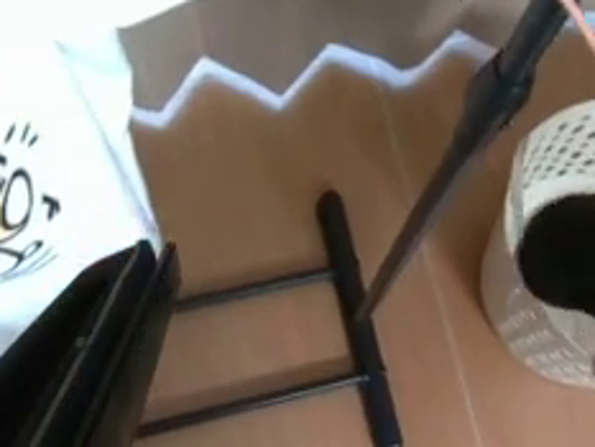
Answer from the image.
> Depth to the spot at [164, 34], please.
3.8 feet
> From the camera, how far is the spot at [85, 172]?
2.0 feet
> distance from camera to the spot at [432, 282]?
4.3 feet
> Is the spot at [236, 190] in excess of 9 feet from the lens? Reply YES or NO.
NO
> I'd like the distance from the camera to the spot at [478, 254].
4.3 feet
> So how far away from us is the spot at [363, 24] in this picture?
4.2 feet
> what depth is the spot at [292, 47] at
4.1 feet
